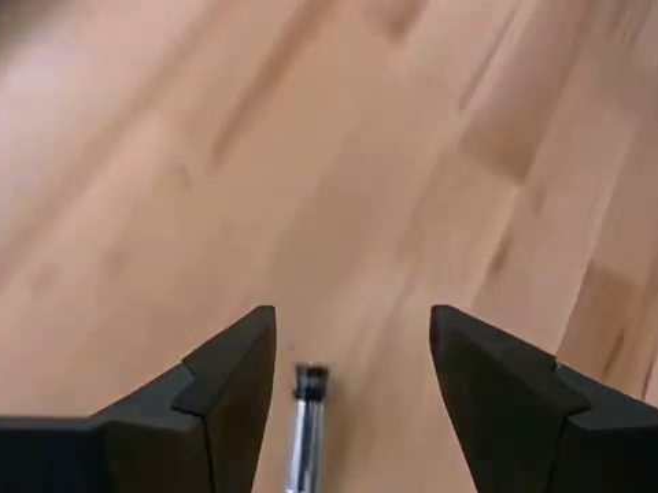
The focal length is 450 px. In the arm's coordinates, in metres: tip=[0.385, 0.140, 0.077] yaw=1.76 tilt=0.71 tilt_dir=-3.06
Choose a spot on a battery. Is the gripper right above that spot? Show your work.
Battery: at (306, 425)
Going straight down, the gripper lands at: (328, 364)
Gap right in the picture ≈ -0.009 m
Gap up in the picture ≈ -0.024 m
Picture right, in the arm's axes = (cos(yaw), sin(yaw)) = (cos(1.76), sin(1.76)) = (-0.188, 0.982)
Picture up, in the arm's axes = (-sin(yaw), cos(yaw)) = (-0.982, -0.188)
Move = gap right * picture right + gap up * picture up = -0.009 * (-0.188, 0.982) + (-0.024) * (-0.982, -0.188) = (0.025, -0.004) m
New position = tip + move = (0.385, 0.140) + (0.025, -0.004) = (0.410, 0.136) m
Length of the move = sqrt(0.025^2 + (-0.004)^2) = 0.025 m
Lined up (within 0.02 m)? 0.025 >= 0.02, so no
